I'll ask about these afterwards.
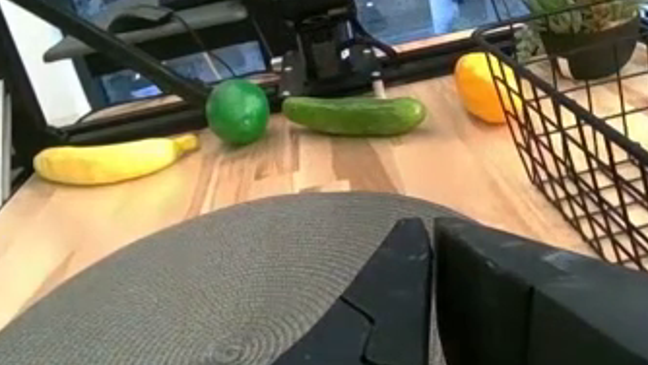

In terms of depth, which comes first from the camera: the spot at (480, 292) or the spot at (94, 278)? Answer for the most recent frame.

The spot at (480, 292)

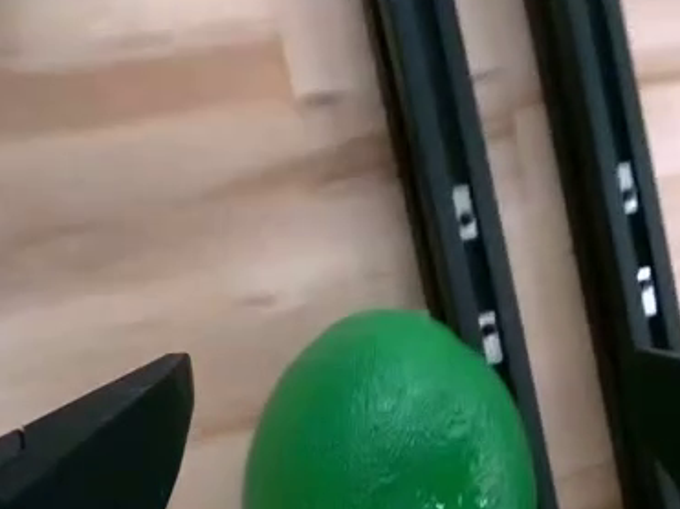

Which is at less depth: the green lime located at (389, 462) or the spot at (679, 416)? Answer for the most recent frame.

The spot at (679, 416)

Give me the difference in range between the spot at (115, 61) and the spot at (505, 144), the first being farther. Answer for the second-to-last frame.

249 millimetres

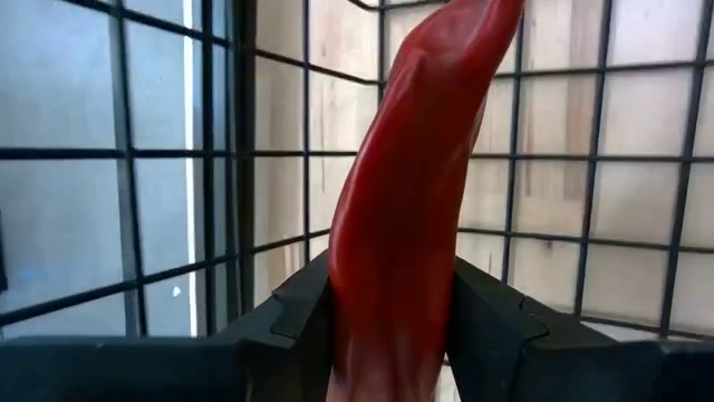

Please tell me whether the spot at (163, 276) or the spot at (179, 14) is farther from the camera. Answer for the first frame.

The spot at (179, 14)

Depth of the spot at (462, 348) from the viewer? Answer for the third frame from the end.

85 millimetres

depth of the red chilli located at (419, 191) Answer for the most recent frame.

74 millimetres

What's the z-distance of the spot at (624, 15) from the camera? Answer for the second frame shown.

204 millimetres

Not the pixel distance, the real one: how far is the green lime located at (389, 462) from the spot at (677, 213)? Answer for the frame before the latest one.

151 millimetres

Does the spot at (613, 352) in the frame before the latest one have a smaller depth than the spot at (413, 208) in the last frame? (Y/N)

N

